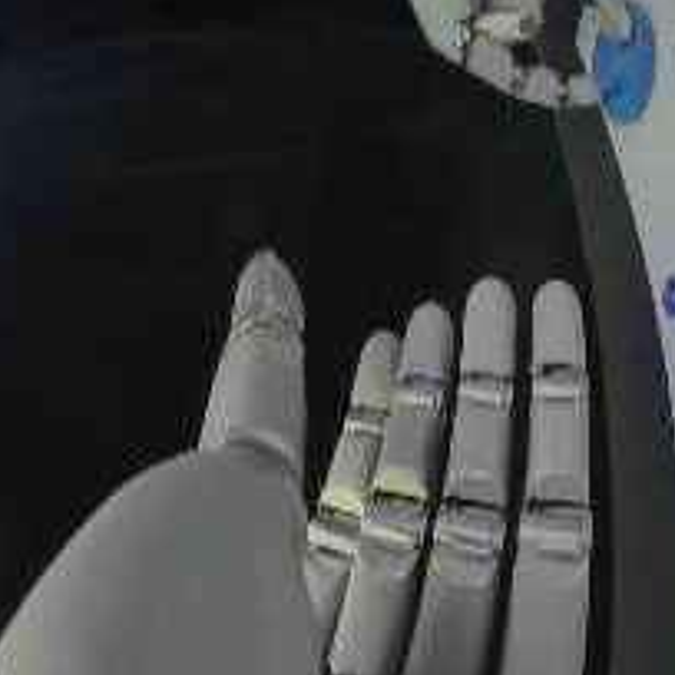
Query: Is pixel (107, 14) at less than 600 millimetres from the camera?
Result: No
Query: Is pixel (90, 18) at less than 2000 millimetres from the camera?
Result: Yes
Query: Is pixel (206, 14) at less than 3000 millimetres from the camera?
Result: Yes
Query: Is pixel (120, 28) at less than 490 millimetres from the camera?
Result: No
Query: Is pixel (44, 47) at less than 2500 millimetres from the camera?
Result: Yes
Query: Is pixel (190, 319) at less than 1400 millimetres from the camera?
Result: Yes
